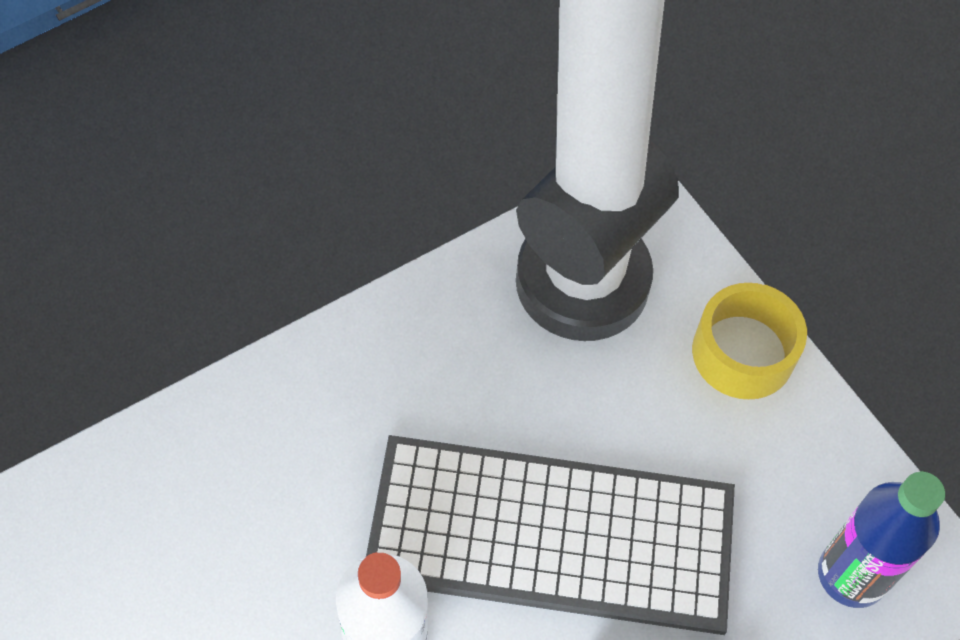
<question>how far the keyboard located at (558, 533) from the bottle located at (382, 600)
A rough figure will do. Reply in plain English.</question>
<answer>distance from the keyboard located at (558, 533) to the bottle located at (382, 600) is roughly 0.23 metres</answer>
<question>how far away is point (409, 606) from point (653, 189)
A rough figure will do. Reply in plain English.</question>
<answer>The straight-line distance between point (653, 189) and point (409, 606) is 0.40 metres.</answer>
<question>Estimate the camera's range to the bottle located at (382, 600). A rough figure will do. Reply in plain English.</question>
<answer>The camera sees the bottle located at (382, 600) at a depth of 0.96 metres.</answer>
